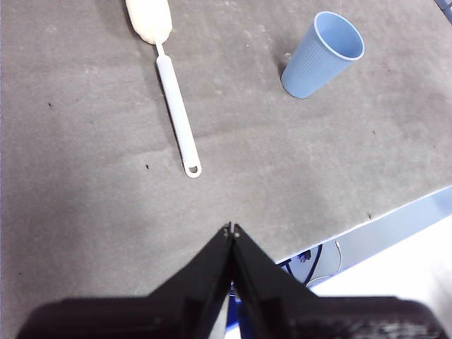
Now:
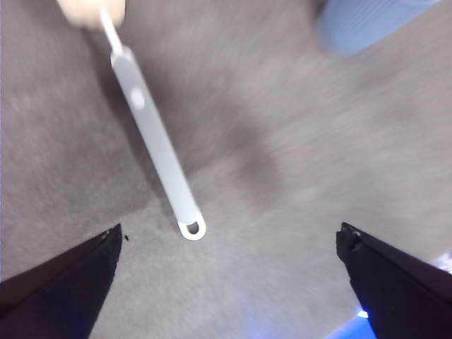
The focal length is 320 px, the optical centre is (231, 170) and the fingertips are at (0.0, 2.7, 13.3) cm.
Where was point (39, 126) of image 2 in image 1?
[100, 87]
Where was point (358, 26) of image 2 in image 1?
[306, 75]
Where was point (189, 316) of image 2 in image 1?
[183, 224]
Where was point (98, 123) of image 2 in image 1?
[139, 96]
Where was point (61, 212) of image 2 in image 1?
[105, 140]
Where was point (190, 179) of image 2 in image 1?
[193, 142]
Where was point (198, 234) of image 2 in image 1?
[196, 173]
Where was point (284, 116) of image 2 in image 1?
[256, 121]
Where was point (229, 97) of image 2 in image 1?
[223, 101]
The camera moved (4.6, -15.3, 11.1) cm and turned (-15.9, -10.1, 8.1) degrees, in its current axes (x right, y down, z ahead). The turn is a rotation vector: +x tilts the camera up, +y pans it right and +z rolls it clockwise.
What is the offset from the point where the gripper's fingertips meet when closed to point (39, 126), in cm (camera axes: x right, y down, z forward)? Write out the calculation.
Match in image 1: (100, 87)
Lens distortion: small
With the camera's turn undone = (100, 87) rotated by (15.9, 10.1, -8.1) degrees = (135, 8)
Parallax in y = 8 − 126 = -118 px
Pixels from centre = 8 − 170 = -162 px
Depth = (focal length × move down − pixels from centre × move ahead) ÷ parallax = (320 × (-15.3) − (-162) × 11.1) ÷ (-118) = (-4896 − (-1798.2)) ÷ (-118) = -3097.8 ÷ (-118) = 26.3 cm
Right of the camera ≈ -15.6 cm
Down from the camera ≈ -3.6 cm
Offset = (right, down, depth) − fingertips = (-15.6, -3.6, 26.3) − (0.0, 2.7, 13.3) = (-15.6, -6.3, 13.0) cm
Between the fingers? no
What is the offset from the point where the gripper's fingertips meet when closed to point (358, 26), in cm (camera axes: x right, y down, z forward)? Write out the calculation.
Match in image 1: (306, 75)
Lens distortion: small
With the camera's turn undone = (306, 75) rotated by (15.9, 10.1, -8.1) degrees = (360, -60)
Parallax in y = -60 − 26 = -86 px
Pixels from centre = -60 − 170 = -230 px
Depth = (focal length × move down − pixels from centre × move ahead) ÷ parallax = (320 × (-15.3) − (-230) × 11.1) ÷ (-86) = (-4896 − (-2553)) ÷ (-86) = -2343 ÷ (-86) = 27.2 cm
Right of the camera = (x − centre x) × depth ÷ focal length = (358 − 231) × 27.2 ÷ 320 = 10.8 cm
Down from the camera = (y − centre y) × depth ÷ focal length = (26 − 170) × 27.2 ÷ 320 = -12.2 cm
Offset = (right, down, depth) − fingertips = (10.8, -12.2, 27.2) − (0.0, 2.7, 13.3) = (10.8, -14.9, 13.9) cm
Between the fingers? no
